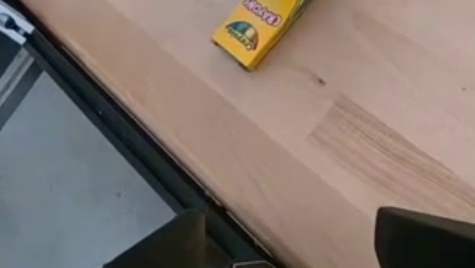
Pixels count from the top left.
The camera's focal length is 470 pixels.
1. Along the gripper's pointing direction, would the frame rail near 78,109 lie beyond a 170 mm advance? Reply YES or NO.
YES
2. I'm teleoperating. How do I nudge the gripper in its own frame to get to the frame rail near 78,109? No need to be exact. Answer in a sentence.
Measured from the fingertips in the gripper's frame, the frame rail near 78,109 lies 0.15 m to the left, 0.04 m down and 0.26 m forward.
